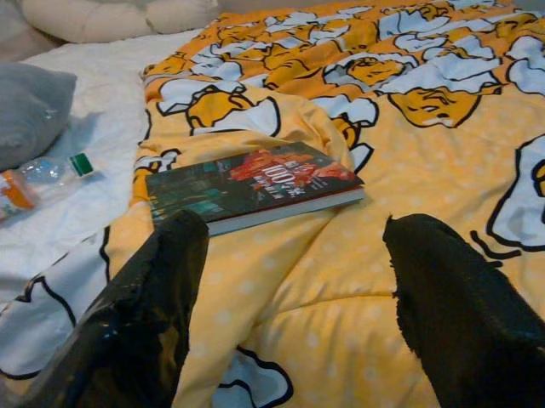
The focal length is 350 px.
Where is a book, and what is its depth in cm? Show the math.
Pixel: (239, 191)
Edge pixels: (151, 212), (343, 167)
Size in the image = sqrt((343 - 151)^2 + (212 - 167)^2) = 197 px
True size: about 19.6 cm
Distance from the camera = focal length * true size / size in the image = 350 * 19.6 / 197 = 34.8 cm
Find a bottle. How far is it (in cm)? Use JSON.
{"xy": [44, 180], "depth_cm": 47.5}
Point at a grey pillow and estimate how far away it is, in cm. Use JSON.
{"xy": [37, 95], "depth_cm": 55.2}
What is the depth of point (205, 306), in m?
0.25
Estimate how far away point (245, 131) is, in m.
0.46
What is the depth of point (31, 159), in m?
0.53
